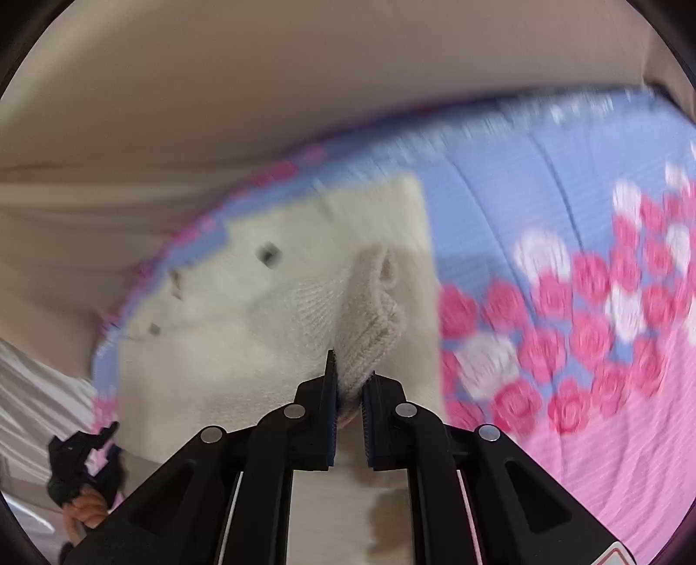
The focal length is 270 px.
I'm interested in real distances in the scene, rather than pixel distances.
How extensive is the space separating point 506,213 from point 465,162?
0.199 ft

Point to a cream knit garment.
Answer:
[270,304]

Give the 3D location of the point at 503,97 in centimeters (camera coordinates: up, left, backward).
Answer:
(19.4, -15.7, -18.0)

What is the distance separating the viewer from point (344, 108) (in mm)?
199

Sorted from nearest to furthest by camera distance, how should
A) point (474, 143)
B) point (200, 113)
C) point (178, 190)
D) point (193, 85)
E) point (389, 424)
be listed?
1. point (389, 424)
2. point (193, 85)
3. point (200, 113)
4. point (474, 143)
5. point (178, 190)

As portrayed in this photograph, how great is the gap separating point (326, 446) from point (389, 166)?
0.775ft

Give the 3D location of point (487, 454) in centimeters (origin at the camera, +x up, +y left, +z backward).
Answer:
(-4.6, -3.9, -5.7)

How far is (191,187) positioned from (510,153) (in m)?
0.354

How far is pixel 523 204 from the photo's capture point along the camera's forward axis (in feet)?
0.520

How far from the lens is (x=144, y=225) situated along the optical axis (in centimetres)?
32.6

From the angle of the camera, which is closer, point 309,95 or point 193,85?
point 193,85

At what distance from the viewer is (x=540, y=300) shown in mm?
141

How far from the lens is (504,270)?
0.157m

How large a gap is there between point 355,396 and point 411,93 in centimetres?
23.2

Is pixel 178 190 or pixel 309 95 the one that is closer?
pixel 309 95

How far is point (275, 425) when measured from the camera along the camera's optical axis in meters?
0.069

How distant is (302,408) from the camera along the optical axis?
0.077 meters

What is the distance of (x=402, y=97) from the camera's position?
0.608 ft
